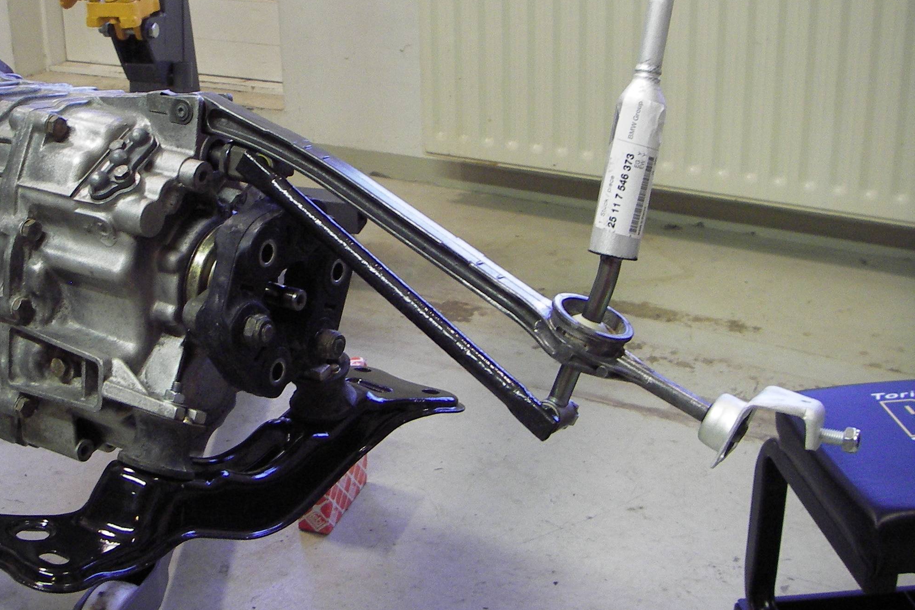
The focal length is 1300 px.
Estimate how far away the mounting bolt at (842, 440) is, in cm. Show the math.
Edges: (819, 439), (860, 439)
Actual size ≈ 2.2 cm
Size in pixels = 860 − 819 = 41 px
Depth = focal length × actual size ÷ size in pixels = 1300 × 2.2 ÷ 41 = 69.8 cm
